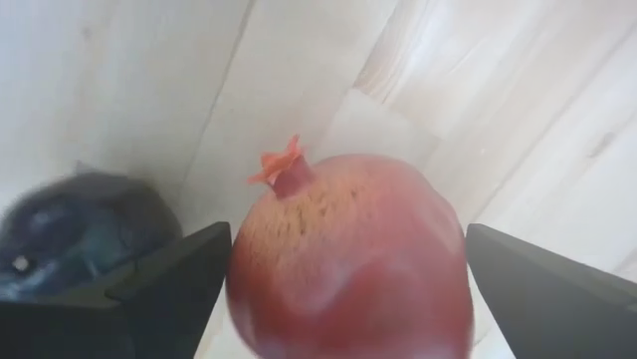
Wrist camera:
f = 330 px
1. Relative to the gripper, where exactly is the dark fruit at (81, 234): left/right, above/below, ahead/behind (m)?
0.086 meters to the left, 0.005 meters up, 0.007 meters back.
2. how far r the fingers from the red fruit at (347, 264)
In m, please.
0.032 meters.
